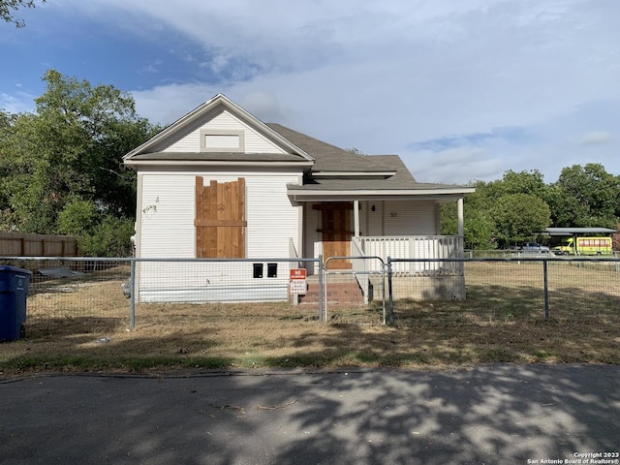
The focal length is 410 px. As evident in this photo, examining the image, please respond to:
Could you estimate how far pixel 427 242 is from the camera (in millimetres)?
12281

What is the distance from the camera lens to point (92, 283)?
13.5 meters

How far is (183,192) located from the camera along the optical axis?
1249 centimetres

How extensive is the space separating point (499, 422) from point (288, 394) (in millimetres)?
2104

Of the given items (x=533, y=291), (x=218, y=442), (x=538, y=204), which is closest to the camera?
(x=218, y=442)

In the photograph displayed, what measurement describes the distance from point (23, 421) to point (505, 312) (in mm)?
9280

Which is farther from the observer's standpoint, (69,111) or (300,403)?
(69,111)

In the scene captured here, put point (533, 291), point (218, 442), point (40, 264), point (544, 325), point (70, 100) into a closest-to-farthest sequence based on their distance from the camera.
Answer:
point (218, 442) → point (544, 325) → point (533, 291) → point (40, 264) → point (70, 100)

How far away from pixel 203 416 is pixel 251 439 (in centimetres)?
70

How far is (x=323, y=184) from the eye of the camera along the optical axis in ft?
44.0

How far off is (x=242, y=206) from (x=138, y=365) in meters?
7.55

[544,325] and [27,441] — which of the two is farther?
[544,325]

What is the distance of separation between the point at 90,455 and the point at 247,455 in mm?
1225

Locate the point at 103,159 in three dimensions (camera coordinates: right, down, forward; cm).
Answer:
(-1702, -602, 3375)

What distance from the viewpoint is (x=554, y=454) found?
128 inches

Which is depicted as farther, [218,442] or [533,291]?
[533,291]

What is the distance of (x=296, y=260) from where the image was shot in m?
7.78

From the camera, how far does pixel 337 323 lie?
832cm

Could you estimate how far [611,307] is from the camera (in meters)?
10.1

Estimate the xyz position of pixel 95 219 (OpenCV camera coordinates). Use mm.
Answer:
(-16159, -985, 30891)

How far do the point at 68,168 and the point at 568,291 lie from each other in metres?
31.8

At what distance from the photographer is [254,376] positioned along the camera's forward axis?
510cm

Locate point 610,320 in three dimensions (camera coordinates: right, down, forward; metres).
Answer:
(6.28, 1.83, 8.57)
